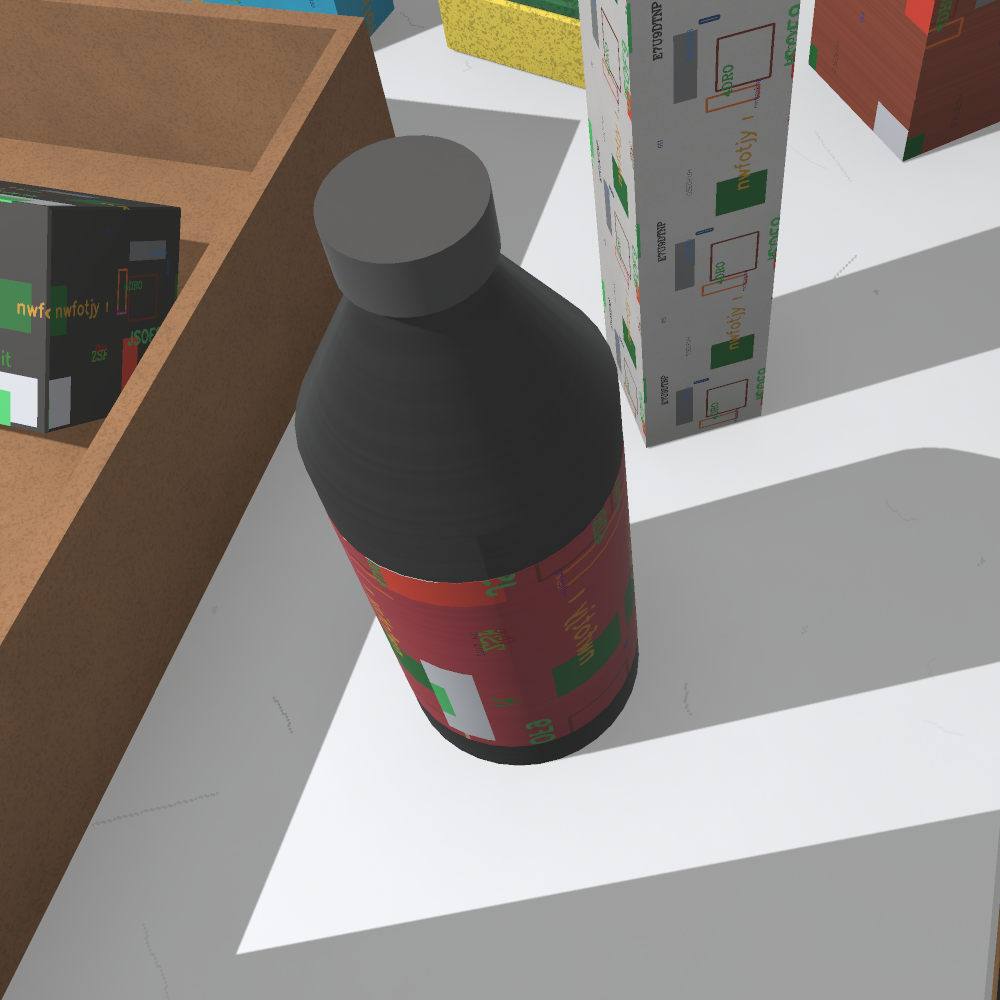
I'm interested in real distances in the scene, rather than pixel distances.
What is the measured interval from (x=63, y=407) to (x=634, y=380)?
17.5cm

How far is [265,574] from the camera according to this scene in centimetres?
37.3

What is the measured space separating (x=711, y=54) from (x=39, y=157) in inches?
13.38

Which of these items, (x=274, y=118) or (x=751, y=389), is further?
(x=274, y=118)

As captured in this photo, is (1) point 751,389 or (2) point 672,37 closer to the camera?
(2) point 672,37

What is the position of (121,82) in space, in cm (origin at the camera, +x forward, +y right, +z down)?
(45.2, -14.6, -16.1)

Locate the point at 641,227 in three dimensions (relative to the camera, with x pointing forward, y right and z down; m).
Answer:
(0.298, 0.036, -0.069)

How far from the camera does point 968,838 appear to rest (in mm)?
302

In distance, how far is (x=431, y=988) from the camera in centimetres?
30.0

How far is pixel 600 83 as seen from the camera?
29.2 cm

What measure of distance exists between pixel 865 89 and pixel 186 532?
293 mm

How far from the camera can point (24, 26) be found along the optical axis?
0.443 metres

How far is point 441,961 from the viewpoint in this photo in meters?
0.303

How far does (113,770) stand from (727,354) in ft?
0.714

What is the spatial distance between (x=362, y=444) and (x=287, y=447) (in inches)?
7.30

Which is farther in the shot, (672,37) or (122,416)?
(122,416)

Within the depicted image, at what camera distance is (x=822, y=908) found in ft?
0.977

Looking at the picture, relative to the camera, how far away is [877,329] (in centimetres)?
39.3

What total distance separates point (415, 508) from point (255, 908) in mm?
153

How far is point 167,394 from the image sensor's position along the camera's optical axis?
1.083 ft

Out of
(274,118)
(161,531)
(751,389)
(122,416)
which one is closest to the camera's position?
(122,416)

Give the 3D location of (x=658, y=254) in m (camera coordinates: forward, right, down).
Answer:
(0.307, 0.041, -0.064)

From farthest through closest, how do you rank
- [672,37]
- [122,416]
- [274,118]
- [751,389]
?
[274,118] > [751,389] > [122,416] > [672,37]
